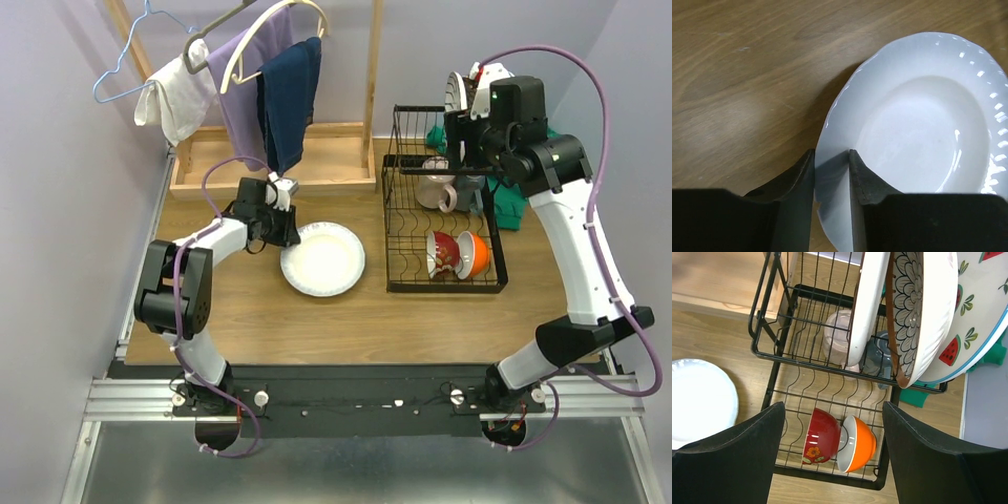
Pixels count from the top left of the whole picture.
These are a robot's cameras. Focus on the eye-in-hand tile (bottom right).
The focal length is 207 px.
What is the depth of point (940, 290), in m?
0.142
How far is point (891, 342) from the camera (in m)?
0.317
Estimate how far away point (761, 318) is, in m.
0.272
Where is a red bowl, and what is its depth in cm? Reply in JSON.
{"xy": [821, 437], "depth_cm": 37.8}
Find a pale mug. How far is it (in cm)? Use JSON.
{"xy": [836, 336], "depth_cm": 38.2}
